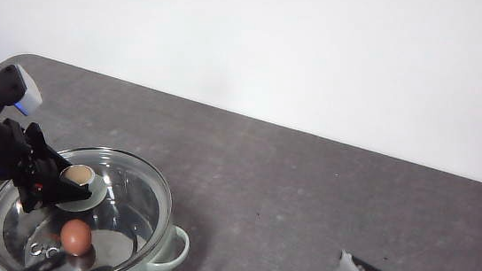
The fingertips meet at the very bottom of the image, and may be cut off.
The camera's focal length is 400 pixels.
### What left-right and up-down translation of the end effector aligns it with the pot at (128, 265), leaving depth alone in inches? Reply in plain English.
3.6in to the left and 7.5in down, then it's aligned.

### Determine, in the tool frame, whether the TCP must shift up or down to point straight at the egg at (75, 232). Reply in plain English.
To aim directly at the egg at (75, 232), the end effector must shift, in its own frame, down.

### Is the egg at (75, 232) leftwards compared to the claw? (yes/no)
Yes.

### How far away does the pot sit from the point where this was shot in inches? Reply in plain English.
I'd say 18.8in.

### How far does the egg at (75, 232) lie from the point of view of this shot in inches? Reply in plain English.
That's 20.3in.

